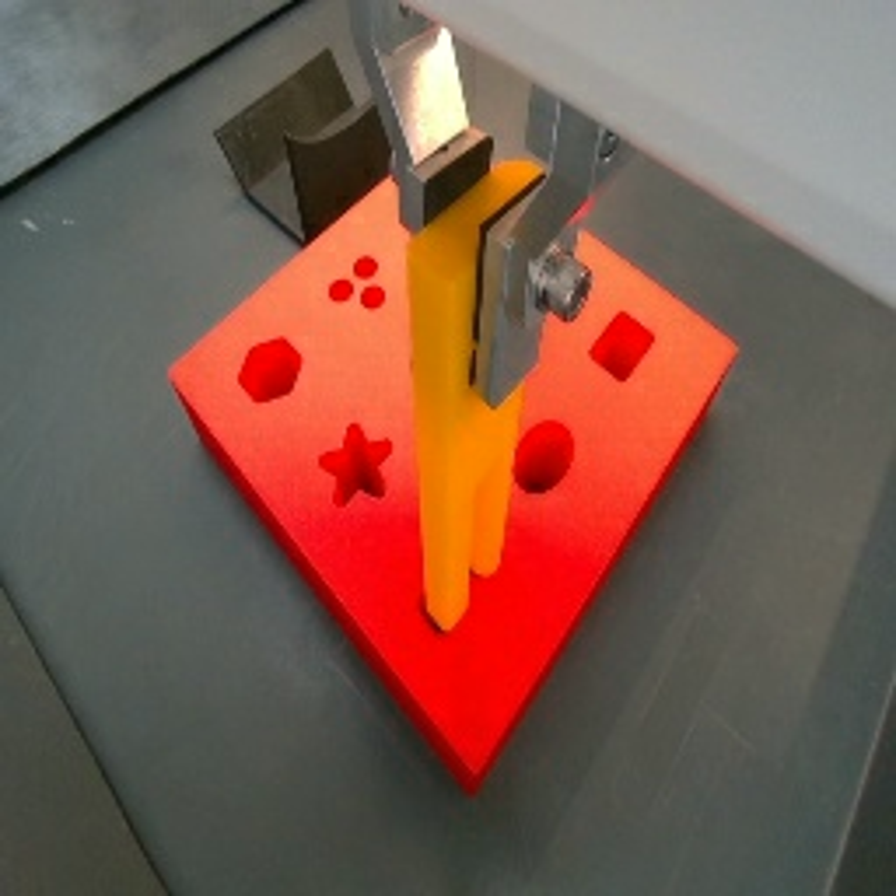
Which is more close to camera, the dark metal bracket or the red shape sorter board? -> the red shape sorter board
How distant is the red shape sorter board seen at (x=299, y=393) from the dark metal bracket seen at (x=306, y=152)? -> 144 millimeters
